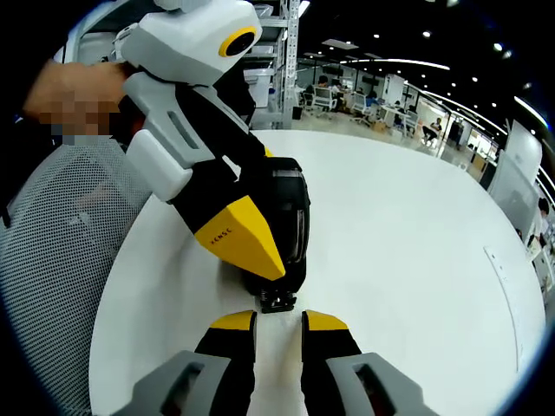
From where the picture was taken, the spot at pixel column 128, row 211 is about 20cm away.
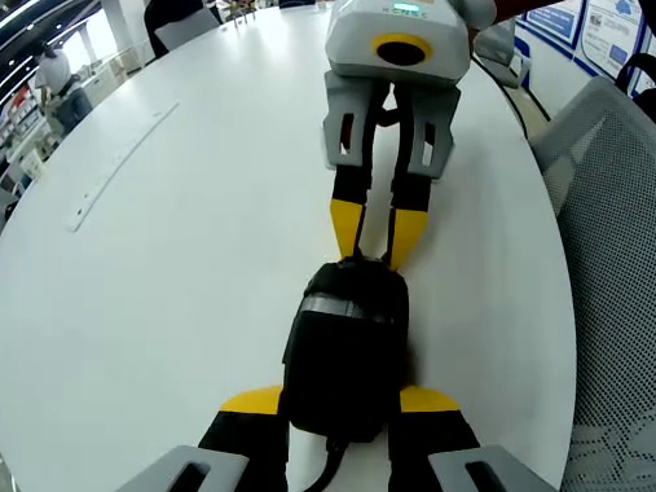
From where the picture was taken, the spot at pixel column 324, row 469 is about 12cm away.
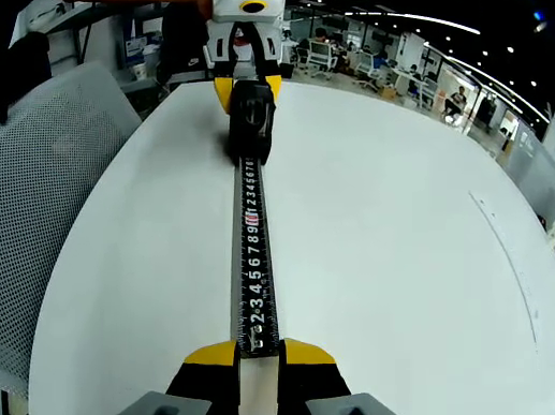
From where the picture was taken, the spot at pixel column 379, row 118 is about 46cm away.
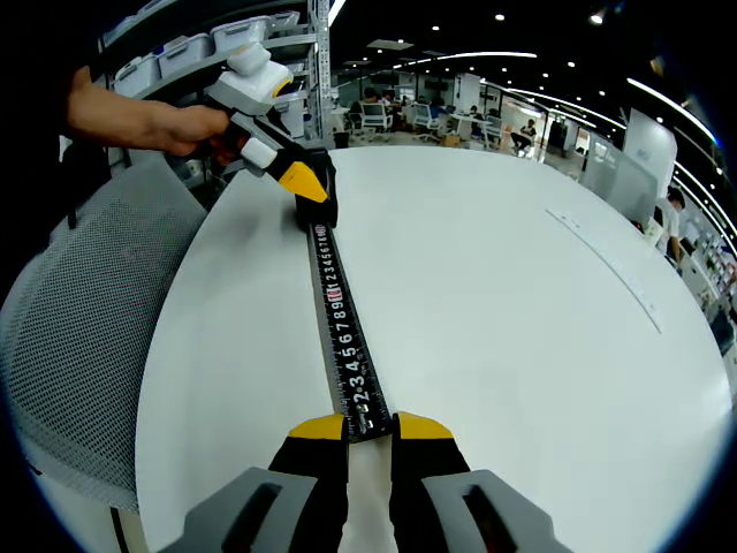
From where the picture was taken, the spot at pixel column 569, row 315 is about 18cm away.
